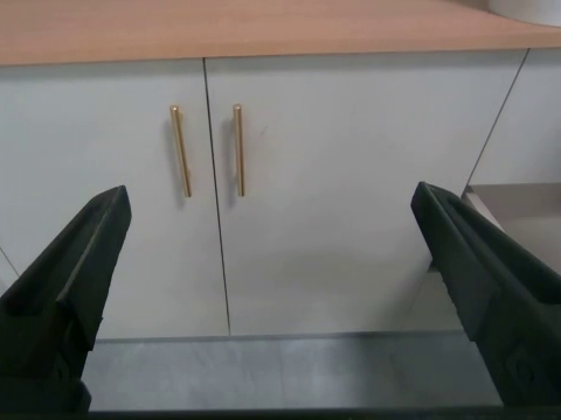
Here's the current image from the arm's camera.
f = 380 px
| the drawer at (549, 222) camera depth | 0.859 meters |
| distance camera to the spot at (368, 57) | 0.472 meters |
| true distance the spot at (188, 184) to the drawer at (549, 222) | 0.773 meters |
| the spot at (188, 184) depth (from camera) | 0.555 meters |
| the spot at (202, 249) depth (from camera) | 0.677 meters |
